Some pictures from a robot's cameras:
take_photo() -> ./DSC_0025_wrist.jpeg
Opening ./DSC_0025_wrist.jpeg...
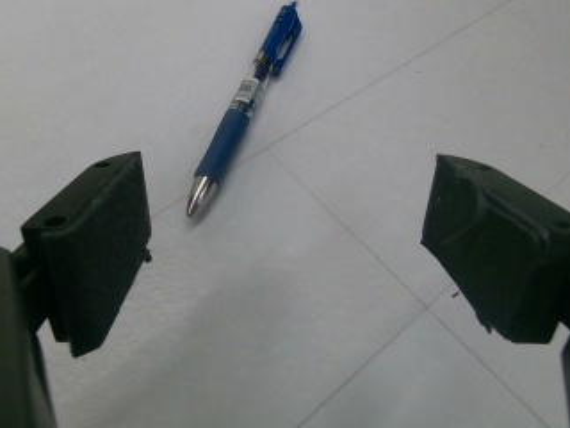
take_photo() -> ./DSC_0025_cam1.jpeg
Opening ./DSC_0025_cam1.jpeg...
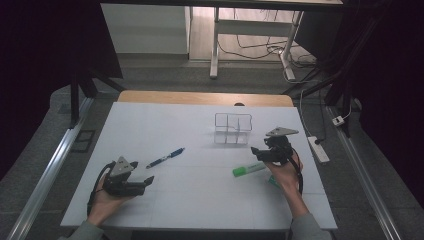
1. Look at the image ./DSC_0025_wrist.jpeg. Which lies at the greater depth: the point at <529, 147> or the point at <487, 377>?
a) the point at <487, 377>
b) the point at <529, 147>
b) the point at <529, 147>
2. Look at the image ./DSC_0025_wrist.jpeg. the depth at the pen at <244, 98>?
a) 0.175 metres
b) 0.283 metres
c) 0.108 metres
a) 0.175 metres
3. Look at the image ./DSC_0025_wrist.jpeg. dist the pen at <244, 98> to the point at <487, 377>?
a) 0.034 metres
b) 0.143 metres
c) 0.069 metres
b) 0.143 metres
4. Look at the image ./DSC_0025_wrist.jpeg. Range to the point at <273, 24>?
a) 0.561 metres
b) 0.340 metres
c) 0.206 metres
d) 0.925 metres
c) 0.206 metres
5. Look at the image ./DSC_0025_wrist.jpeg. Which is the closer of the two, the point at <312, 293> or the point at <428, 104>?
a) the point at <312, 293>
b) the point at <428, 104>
a) the point at <312, 293>
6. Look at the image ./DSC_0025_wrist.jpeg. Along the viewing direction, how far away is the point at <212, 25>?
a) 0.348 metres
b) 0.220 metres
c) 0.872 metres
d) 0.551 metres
b) 0.220 metres
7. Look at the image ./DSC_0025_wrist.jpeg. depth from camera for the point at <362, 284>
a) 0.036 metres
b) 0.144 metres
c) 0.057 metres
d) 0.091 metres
b) 0.144 metres
